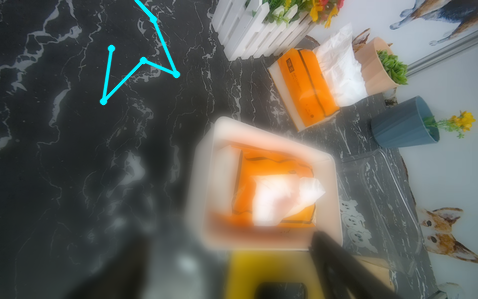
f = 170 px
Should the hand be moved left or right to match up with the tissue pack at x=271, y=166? right
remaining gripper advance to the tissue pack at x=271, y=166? 13.2 cm
